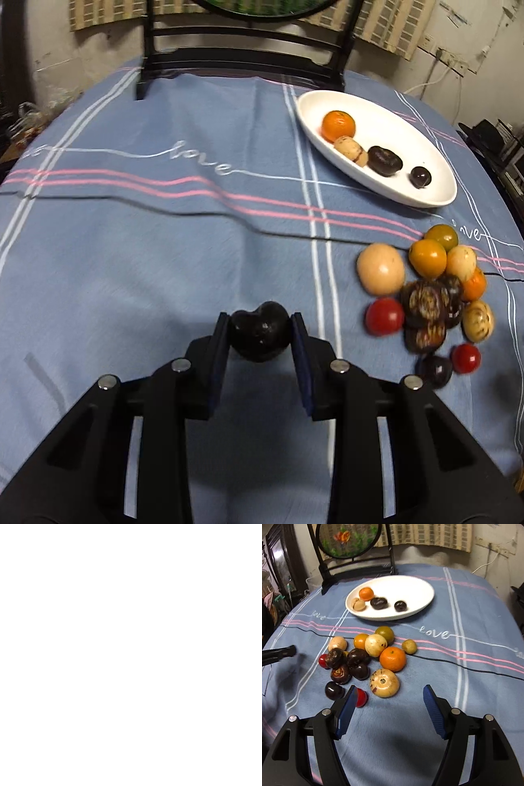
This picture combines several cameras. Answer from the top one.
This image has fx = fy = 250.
the dark fruit at column 259, row 337 distance from viewpoint: 11 centimeters
camera depth of the point at column 461, row 247: 18 centimeters
more distant of the point at column 60, row 352 / the point at column 359, row 181: The point at column 359, row 181
nearer of the point at column 342, row 211 and the point at column 124, row 103: The point at column 342, row 211
depth at the point at column 399, row 227: 24 centimeters
the point at column 232, row 75 camera distance: 35 centimeters
distance from the dark fruit at column 259, row 337 to the point at column 232, row 75: 45 centimeters
the point at column 359, row 181–the point at column 461, row 247 distance: 13 centimeters
